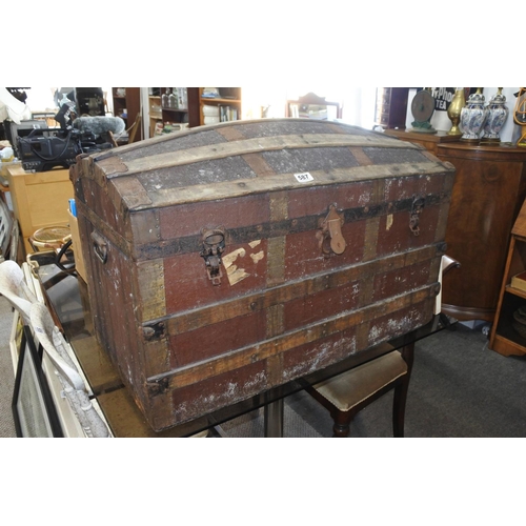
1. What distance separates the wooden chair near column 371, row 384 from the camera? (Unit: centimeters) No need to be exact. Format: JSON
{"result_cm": 228}
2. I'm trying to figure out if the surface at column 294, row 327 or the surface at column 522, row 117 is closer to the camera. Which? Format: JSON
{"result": "surface at column 294, row 327"}
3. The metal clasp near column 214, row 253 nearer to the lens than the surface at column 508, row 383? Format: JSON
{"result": true}
